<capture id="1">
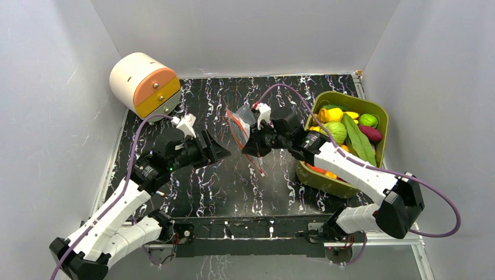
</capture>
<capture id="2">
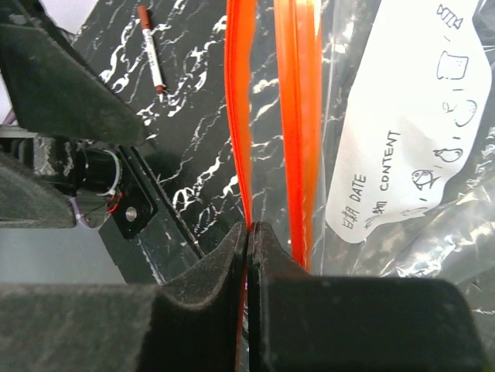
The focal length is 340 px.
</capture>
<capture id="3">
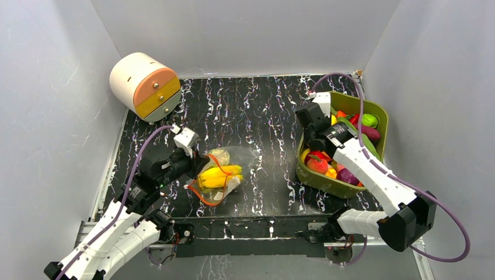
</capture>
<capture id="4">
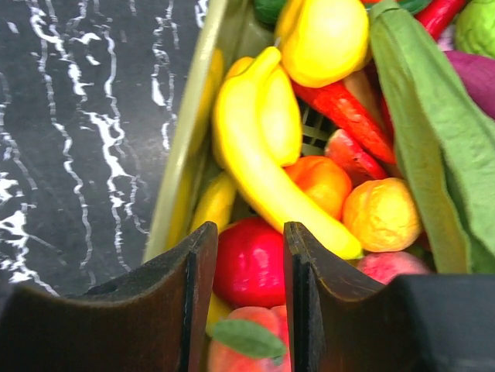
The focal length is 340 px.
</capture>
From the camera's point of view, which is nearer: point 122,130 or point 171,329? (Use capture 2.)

Point 171,329 is closer.

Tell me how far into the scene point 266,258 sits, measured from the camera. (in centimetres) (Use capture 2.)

It's roughly 9.7 cm from the lens.

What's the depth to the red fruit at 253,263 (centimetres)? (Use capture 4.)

I'd say 23.0 cm.

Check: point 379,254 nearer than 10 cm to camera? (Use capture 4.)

No

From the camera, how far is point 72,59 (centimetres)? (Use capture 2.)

Its depth is about 17.6 cm.

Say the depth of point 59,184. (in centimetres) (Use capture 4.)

Close to 31.4 cm.

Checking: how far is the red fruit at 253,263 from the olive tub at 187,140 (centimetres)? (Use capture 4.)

That's roughly 10.4 cm.

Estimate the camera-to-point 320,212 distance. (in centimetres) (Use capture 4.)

It's about 22.6 cm away.

